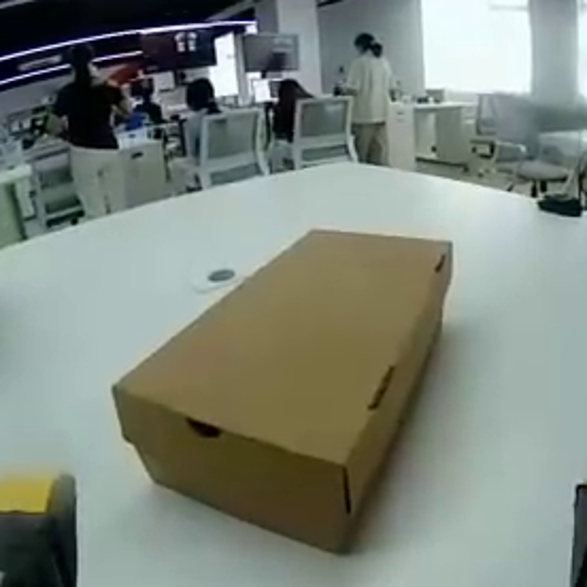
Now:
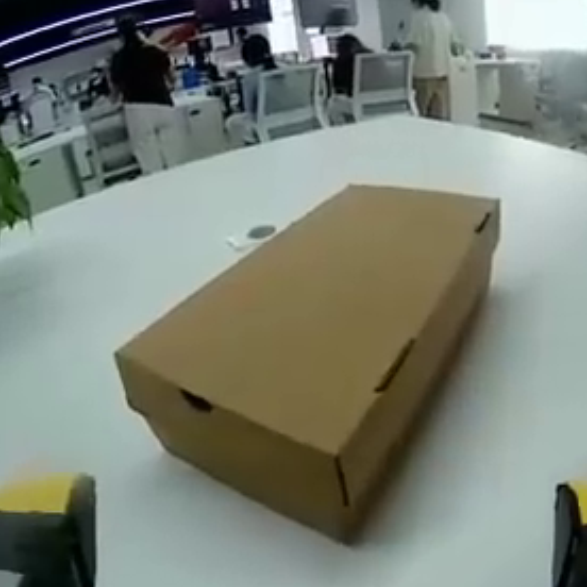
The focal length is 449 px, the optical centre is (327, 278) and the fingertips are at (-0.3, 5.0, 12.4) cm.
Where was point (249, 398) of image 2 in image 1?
[256, 422]
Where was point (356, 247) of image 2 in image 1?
[328, 290]
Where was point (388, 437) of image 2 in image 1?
[377, 452]
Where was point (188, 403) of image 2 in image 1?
[193, 430]
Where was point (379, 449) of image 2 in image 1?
[371, 463]
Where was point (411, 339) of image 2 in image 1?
[391, 365]
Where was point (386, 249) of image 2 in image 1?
[356, 291]
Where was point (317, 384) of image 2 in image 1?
[317, 406]
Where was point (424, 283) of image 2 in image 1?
[396, 318]
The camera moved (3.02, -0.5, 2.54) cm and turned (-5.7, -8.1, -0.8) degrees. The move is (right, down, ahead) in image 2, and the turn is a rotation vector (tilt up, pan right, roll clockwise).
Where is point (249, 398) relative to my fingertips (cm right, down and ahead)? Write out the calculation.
Match in image 1: (256, 422)
Lens distortion: small
Without the rotation = (256, 422) rotated by (5.7, 8.1, 0.8) degrees = (319, 372)
Shift in x = 319 - 249 = 70 px
Pixels from centre = 319 - 327 = -8 px
Depth = (focal length · move right - pixels from centre · move ahead) / shift = (449 · 3.02 - (-8) · 2.54) / 70 = (1355.98 - (-20.32)) / 70 = 1376.3 / 70 = 19.7 cm
Right of the camera ≈ -3.5 cm
Down from the camera ≈ 5.5 cm
From the fingertips = (right, down, depth) - fingertips = (-3.5, 5.5, 19.7) - (-0.3, 5.0, 12.4) = (-3.2, 0.5, 7.3) cm
Would closing now pinch that exact spot? no
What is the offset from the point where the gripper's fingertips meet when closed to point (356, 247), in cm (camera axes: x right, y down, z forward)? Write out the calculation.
Match in image 1: (328, 290)
Lens distortion: small
Without the rotation = (328, 290) rotated by (5.7, 8.1, 0.8) degrees = (392, 246)
Shift in x = 392 - 356 = 36 px
Pixels from centre = 392 - 327 = 65 px
Depth = (focal length · move right - pixels from centre · move ahead) / shift = (449 · 3.02 - 65 · 2.54) / 36 = (1355.98 - 165.1) / 36 = 1190.88 / 36 = 33.1 cm
Right of the camera = (x - centre x) · depth / focal length = (356 - 327) · 33.1 / 449 = 2.1 cm
Down from the camera = (y - centre y) · depth / focal length = (247 - 278) · 33.1 / 449 = -2.3 cm
From the fingertips = (right, down, depth) - fingertips = (2.1, -2.3, 33.1) - (-0.3, 5.0, 12.4) = (2.4, -7.3, 20.7) cm
Would closing now pinch that exact spot? no
